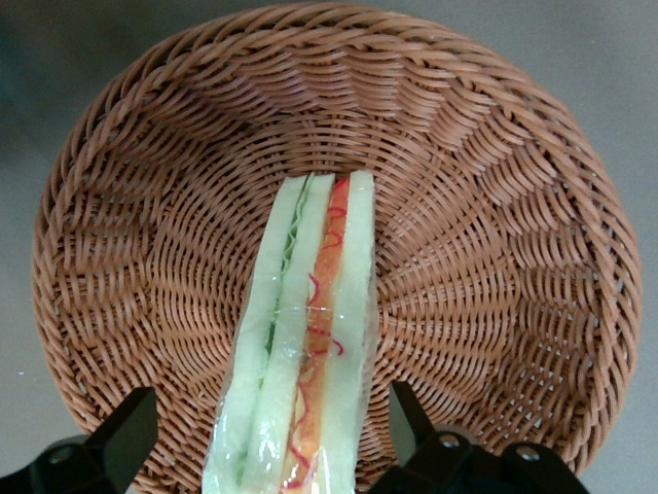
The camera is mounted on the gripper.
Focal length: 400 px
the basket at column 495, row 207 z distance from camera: 8.3 in
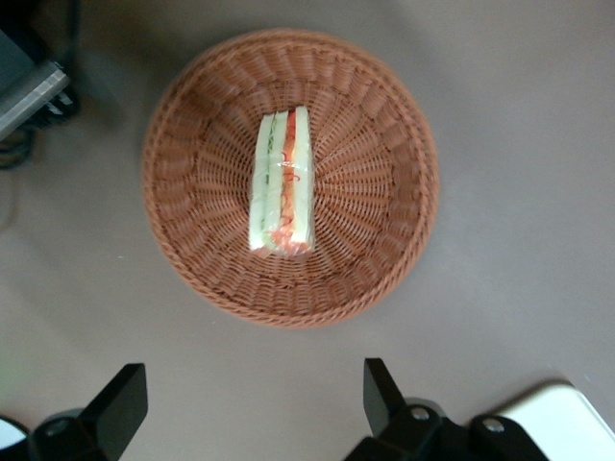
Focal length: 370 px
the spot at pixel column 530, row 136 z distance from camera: 15.2 in
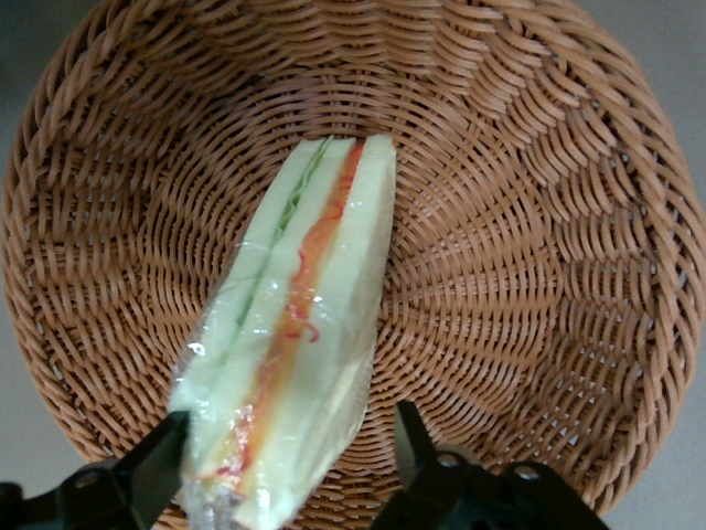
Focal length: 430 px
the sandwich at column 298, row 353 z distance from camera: 5.1 in
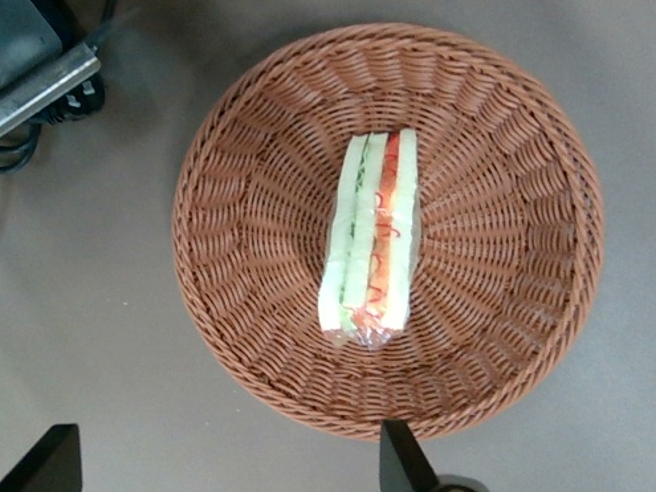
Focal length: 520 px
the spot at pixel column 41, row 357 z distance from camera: 19.0 in
